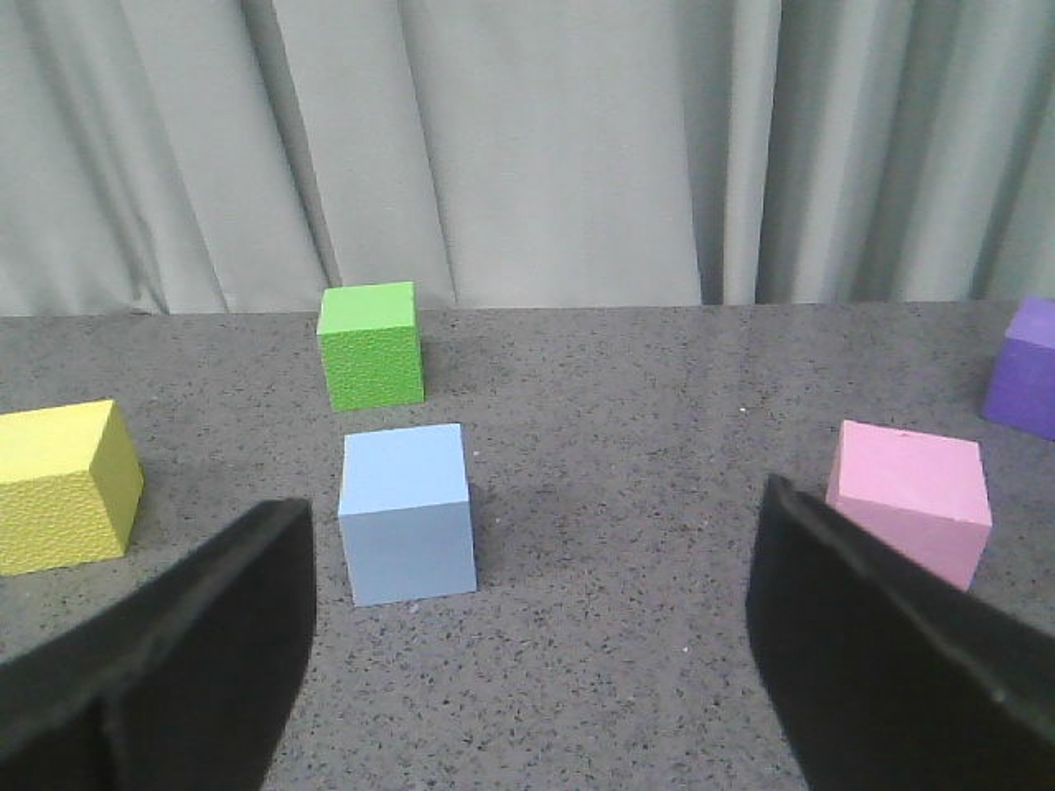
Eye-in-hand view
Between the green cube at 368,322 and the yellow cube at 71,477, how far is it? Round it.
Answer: 0.19 meters.
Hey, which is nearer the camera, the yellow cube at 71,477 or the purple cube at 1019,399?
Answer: The yellow cube.
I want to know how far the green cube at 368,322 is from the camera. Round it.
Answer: 0.51 meters.
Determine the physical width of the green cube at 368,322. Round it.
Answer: 0.06 meters.
